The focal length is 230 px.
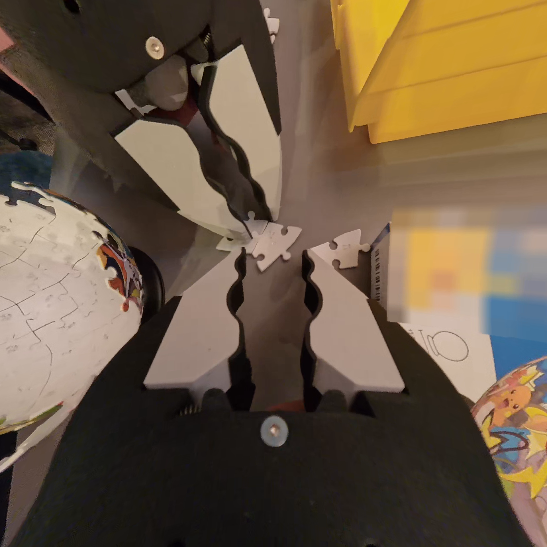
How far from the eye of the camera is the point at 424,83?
0.112 metres

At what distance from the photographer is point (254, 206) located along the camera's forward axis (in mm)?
177

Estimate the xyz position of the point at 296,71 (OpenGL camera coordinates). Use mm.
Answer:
(18, 162, -184)

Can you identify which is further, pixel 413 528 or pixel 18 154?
pixel 18 154

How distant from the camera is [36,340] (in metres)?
0.094

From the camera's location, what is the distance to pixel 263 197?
0.146m

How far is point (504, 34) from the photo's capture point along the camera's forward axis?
0.295 ft

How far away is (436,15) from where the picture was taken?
0.265 feet

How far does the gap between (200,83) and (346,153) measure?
0.346 ft

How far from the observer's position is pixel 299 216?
0.169m

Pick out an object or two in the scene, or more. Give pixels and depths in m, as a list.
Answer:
- yellow bin (444,74): 0.107 m
- partly built puzzle ball (44,296): 0.099 m
- blue puzzle box (518,429): 0.090 m

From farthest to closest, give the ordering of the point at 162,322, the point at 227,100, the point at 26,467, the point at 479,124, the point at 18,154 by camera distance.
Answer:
the point at 18,154 > the point at 26,467 > the point at 479,124 > the point at 227,100 > the point at 162,322

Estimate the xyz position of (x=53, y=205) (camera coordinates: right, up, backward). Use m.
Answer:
(-0.109, 0.033, -0.113)

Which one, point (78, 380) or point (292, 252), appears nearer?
point (78, 380)

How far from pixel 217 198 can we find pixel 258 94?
54mm

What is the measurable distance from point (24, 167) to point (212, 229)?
0.950ft

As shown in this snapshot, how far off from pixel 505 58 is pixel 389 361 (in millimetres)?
143

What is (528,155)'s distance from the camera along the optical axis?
0.474 ft
